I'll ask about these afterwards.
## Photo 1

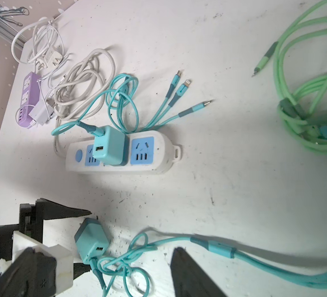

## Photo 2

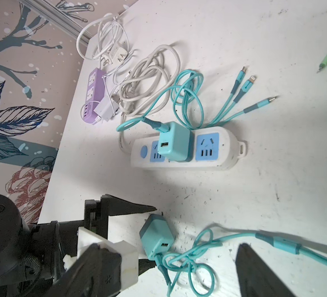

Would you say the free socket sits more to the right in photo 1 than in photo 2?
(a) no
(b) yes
a
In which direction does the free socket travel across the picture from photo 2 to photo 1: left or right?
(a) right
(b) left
b
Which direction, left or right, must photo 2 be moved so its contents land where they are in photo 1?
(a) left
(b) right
a
